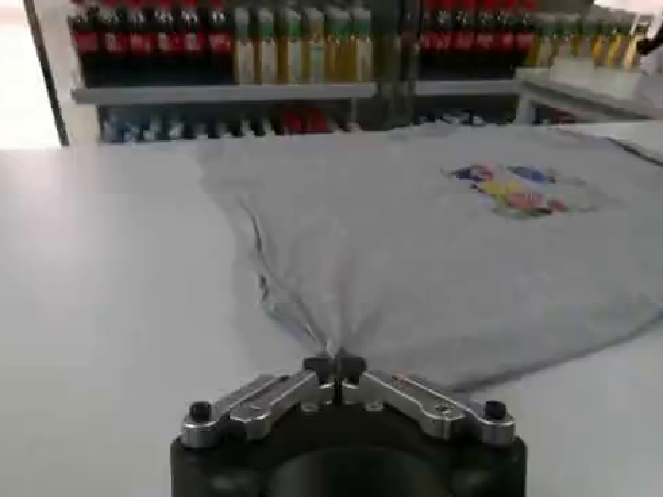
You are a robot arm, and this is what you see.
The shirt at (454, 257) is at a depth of 14.3 inches.
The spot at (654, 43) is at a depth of 54.4 inches.
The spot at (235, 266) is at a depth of 13.4 inches.
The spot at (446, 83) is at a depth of 56.3 inches.
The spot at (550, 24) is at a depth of 58.2 inches.
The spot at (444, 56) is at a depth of 57.1 inches.
